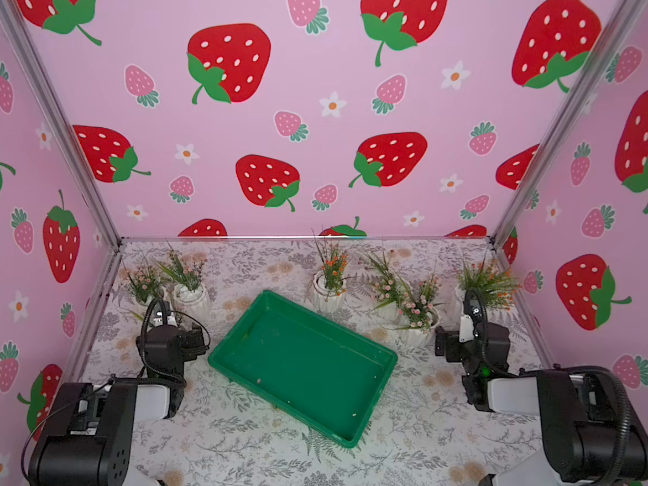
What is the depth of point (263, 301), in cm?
103.5
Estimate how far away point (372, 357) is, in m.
0.968
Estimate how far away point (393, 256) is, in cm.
120.0
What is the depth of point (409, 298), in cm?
99.1
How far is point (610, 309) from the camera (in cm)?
84.0
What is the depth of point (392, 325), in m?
1.044
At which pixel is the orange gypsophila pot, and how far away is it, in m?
(329, 285), 1.043 m
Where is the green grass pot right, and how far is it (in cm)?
(491, 284), 96.2 cm
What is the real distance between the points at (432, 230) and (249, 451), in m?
0.850
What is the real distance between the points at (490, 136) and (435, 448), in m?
0.763
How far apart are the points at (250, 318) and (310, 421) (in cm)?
29.4
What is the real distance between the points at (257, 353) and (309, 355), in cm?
12.9
